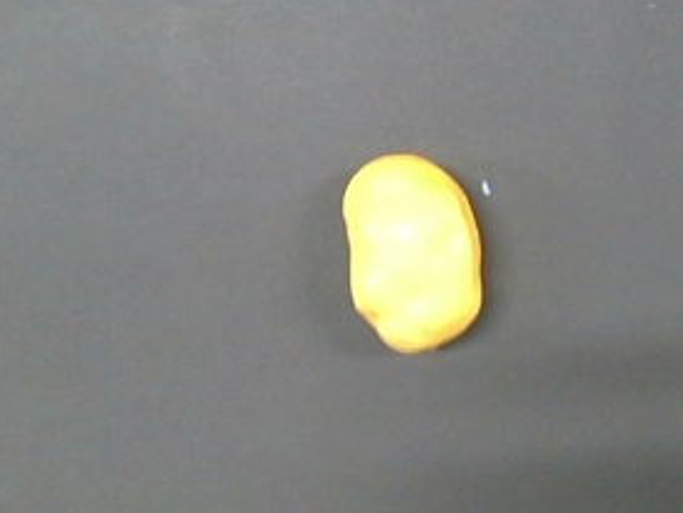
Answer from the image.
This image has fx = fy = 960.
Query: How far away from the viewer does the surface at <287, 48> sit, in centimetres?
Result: 48.0 cm or so.
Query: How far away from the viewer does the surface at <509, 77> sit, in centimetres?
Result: 47.0 cm or so.
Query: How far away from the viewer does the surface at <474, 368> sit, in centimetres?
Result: 48.9 cm or so.
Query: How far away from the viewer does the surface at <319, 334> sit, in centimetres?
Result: 49.6 cm or so.
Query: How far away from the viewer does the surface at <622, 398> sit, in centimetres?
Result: 48.2 cm or so.
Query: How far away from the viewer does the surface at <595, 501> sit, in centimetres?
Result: 49.0 cm or so.
